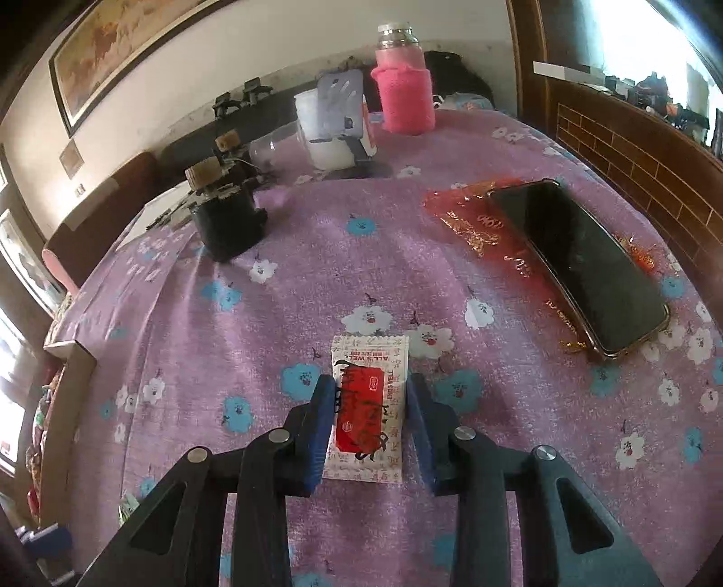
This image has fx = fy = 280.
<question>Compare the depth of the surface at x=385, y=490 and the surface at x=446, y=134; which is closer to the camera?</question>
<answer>the surface at x=385, y=490</answer>
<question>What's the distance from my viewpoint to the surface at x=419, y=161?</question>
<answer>~26.9cm</answer>
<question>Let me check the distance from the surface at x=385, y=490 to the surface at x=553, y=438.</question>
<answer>~7.8cm</answer>
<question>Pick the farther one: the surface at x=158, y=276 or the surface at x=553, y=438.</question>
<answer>the surface at x=158, y=276</answer>
